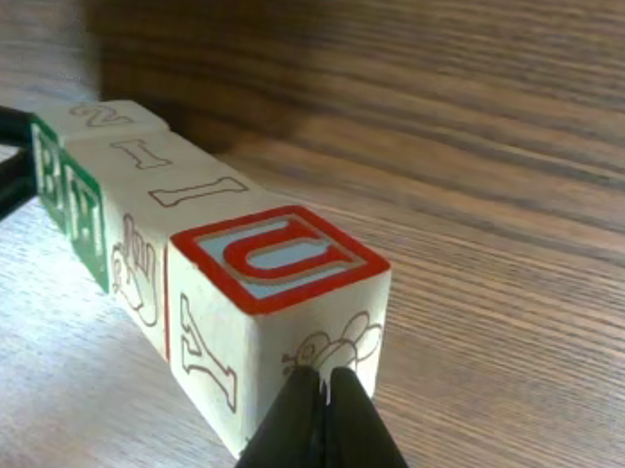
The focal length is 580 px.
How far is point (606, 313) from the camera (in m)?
0.145
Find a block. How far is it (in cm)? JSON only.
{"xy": [277, 283], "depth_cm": 9.6}
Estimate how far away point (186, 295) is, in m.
0.104
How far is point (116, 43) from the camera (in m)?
0.184
